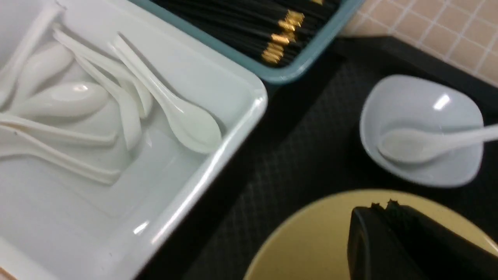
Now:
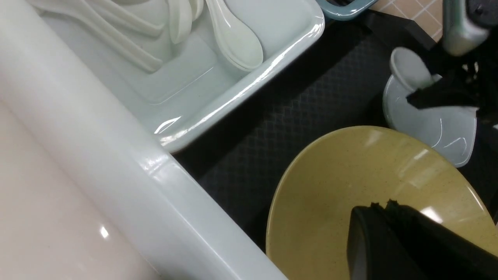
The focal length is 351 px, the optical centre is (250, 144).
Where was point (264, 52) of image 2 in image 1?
[222, 128]
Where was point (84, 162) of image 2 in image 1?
out of view
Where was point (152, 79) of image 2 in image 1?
[114, 191]
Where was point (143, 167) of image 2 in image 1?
out of view
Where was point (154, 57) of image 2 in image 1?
[111, 168]
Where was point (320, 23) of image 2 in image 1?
[261, 97]
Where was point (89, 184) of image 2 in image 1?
out of view
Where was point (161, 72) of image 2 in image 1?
[123, 181]
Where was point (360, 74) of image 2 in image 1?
[340, 113]
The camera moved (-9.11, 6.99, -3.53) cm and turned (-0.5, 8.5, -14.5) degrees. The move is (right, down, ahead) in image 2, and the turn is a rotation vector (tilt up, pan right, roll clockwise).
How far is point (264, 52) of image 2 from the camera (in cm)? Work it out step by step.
Match in image 1: (222, 128)
Lens distortion: small
Without the rotation = (222, 128) rotated by (0.5, -8.5, 14.5) degrees = (175, 111)
Shift in x = 175 - 264 = -89 px
Pixels from centre = 175 - 250 = -75 px
Depth = (focal length × move right - pixels from centre × move ahead) / shift = (351 × (-9.11) - (-75) × (-3.53)) / (-89) = (-3197.61 - 264.75) / (-89) = -3462.36 / (-89) = 38.9 cm
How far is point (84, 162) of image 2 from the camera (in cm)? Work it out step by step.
Match in image 1: out of view, so can't triangulate
Estimated depth ≈ 24.3 cm
